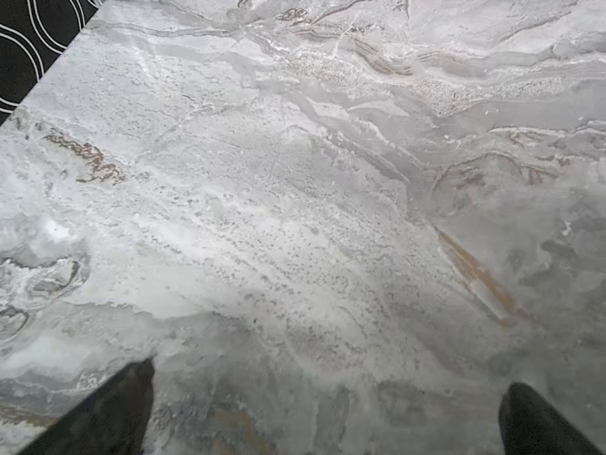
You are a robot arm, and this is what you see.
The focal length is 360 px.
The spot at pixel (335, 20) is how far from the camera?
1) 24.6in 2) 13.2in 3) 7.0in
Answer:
2)
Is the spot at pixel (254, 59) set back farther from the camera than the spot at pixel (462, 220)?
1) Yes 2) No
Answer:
1)
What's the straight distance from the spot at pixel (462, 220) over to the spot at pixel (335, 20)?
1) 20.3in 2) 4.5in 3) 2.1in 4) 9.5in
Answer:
4)
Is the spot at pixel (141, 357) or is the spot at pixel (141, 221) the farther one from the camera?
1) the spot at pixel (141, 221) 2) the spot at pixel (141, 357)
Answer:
1)
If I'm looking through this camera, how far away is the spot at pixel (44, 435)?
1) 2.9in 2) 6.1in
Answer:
1)
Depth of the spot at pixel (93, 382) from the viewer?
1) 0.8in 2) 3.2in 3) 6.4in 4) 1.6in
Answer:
3)
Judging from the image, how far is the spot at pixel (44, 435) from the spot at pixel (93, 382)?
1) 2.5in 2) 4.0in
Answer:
2)
